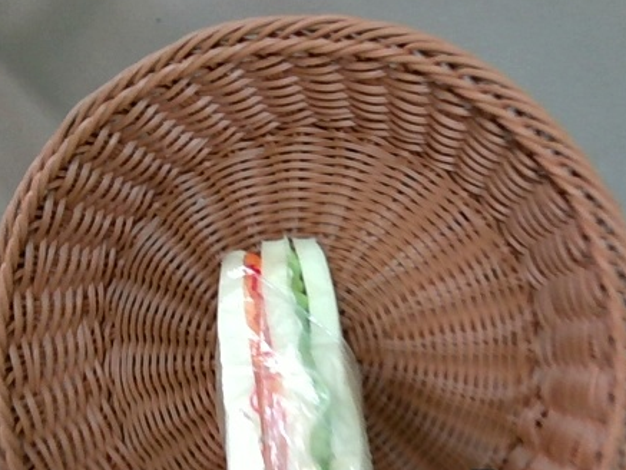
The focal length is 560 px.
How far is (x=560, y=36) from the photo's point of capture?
0.28 meters

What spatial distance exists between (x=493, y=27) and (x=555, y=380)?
0.18m

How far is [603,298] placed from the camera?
21.8 cm

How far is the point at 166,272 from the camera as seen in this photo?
287 millimetres

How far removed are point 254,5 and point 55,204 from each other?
14.4 centimetres

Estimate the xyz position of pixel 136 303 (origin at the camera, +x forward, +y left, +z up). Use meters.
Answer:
(0.291, 0.091, -0.036)

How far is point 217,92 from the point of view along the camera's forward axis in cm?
26.1

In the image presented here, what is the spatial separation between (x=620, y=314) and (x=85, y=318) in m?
0.25

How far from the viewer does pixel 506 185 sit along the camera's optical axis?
24.6 cm

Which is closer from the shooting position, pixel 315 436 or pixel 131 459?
pixel 315 436

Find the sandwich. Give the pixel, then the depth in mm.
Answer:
[294, 426], 190 mm

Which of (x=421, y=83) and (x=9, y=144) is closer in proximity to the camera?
(x=421, y=83)

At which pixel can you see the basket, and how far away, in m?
(482, 209), 0.267 m

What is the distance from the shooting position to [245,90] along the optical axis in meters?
0.26

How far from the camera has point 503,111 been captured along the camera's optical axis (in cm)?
22.2

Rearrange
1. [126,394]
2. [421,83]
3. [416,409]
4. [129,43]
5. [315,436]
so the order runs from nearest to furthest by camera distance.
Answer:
[315,436] → [421,83] → [416,409] → [126,394] → [129,43]

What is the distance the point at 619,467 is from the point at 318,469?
0.13 meters

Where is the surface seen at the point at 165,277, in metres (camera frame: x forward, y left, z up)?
(0.287, 0.075, -0.022)

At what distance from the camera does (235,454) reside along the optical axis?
7.36 inches
